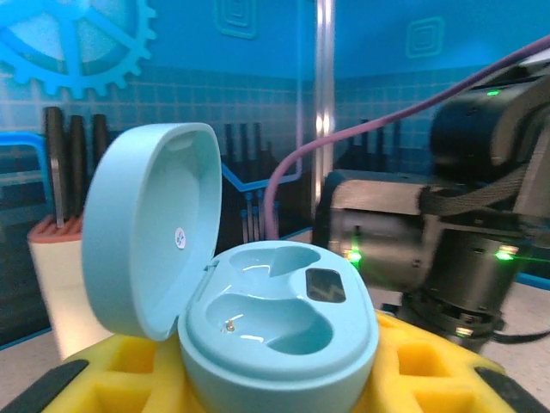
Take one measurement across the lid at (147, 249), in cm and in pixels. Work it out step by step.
Physical span ≈ 3.7 cm
Edge pixels: (138, 335), (162, 124)
Span in the image = √((162 - 138)² + (335 - 124)²) = 212 px
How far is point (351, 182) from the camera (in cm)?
18.1
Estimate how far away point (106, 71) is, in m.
0.542
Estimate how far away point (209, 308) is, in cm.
6.6
